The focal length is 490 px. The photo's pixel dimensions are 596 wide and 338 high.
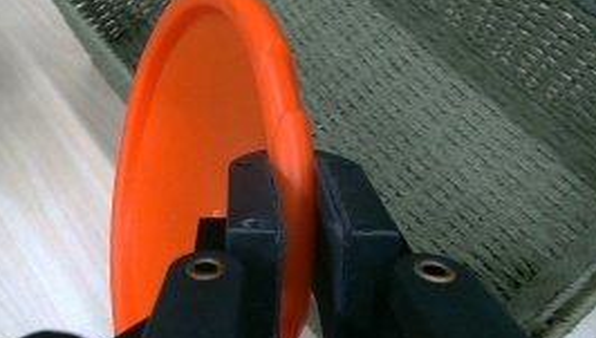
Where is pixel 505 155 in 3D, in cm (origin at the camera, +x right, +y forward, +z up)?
(15.8, 39.6, 1.1)

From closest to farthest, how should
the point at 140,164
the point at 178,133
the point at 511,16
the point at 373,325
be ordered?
1. the point at 373,325
2. the point at 178,133
3. the point at 140,164
4. the point at 511,16

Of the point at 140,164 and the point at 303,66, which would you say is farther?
the point at 303,66

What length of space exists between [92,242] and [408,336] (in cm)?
35.9

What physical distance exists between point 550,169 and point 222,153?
0.972 feet

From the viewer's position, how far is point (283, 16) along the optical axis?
1.440ft

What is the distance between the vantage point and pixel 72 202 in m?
0.386

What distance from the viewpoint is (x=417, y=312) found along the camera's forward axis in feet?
0.207

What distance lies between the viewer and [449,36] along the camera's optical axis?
0.429 metres

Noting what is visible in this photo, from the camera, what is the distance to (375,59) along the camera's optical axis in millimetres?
425

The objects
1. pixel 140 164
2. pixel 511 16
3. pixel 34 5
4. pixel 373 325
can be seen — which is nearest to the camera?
pixel 373 325

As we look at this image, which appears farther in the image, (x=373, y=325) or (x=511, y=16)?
(x=511, y=16)

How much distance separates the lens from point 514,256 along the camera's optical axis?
36.9 centimetres

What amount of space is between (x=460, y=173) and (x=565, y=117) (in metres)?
0.094

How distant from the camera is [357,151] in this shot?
0.397 m

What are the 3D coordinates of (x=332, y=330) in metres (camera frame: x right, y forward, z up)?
(0.005, 0.080, -0.026)

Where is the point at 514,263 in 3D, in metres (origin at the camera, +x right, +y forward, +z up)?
(0.152, 0.368, -0.067)

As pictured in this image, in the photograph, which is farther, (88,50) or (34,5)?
(34,5)

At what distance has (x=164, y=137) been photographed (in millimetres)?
228

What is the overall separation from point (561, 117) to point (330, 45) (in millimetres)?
190

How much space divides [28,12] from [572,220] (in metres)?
0.509

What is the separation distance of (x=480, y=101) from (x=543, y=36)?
0.067 meters

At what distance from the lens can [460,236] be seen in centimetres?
37.4
